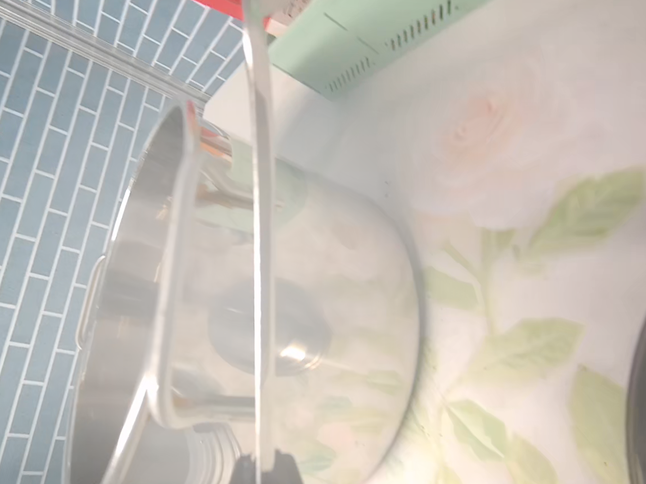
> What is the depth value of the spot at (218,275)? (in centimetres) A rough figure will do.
16 cm
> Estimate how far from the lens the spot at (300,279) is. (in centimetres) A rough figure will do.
20 cm
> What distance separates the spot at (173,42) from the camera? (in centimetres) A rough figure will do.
75 cm
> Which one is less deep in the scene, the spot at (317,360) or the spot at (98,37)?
the spot at (317,360)
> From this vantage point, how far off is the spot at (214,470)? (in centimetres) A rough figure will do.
19 cm
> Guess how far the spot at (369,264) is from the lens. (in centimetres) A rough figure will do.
24 cm
